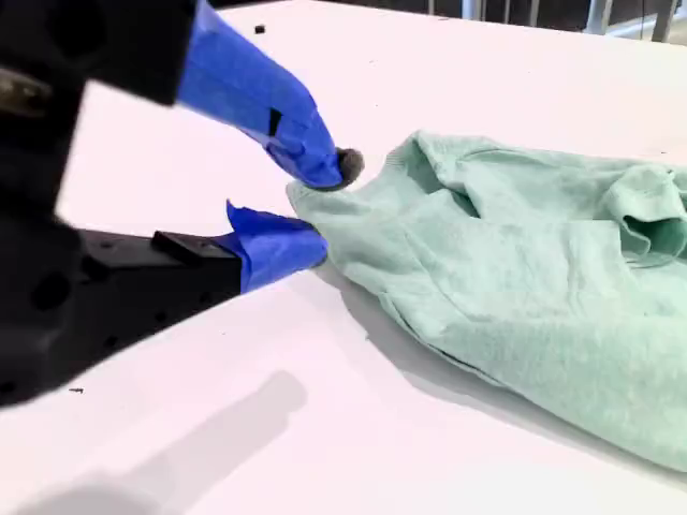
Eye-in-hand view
Input: what is distance between point (346,384) and point (272,422)
Use centimeters.
Output: About 2.5 centimetres.
Input: Is the camera more than 20 centimetres away from point (473,426)? Reply YES or NO.
Output: NO.
Input: Please compute the straight-line distance between point (127,447) and point (382,462). Use centimeters.
Output: About 7.3 centimetres.
Input: Give me the range from the camera to point (272,422). Use centimeters.
Output: About 13.6 centimetres.
Input: Along the viewing direction, how far away is point (127,447), in centimeters?
Output: About 13.4 centimetres.
